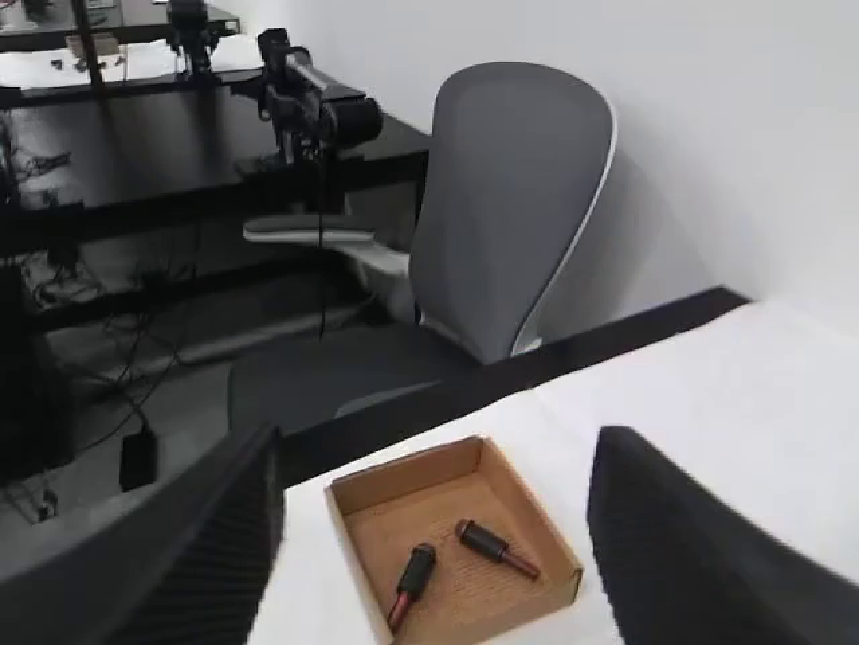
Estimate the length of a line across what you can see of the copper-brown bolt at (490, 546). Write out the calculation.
Physical size ≈ 7.2 cm
Endpoints: (456, 525), (537, 576)
Size in pixels = √((537 − 456)² + (576 − 525)²) = 96 px
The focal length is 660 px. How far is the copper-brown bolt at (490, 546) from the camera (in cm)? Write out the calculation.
Distance = focal length × physical size ÷ size in pixels = 660 × 7.2 ÷ 96 = 49.5 cm
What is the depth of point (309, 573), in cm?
52.0
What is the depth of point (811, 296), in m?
0.830
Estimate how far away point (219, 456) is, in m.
0.100
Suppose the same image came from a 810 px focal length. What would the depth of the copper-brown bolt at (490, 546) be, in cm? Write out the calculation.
Distance = focal length × physical size ÷ size in pixels = 810 × 7.2 ÷ 96 = 60.8 cm
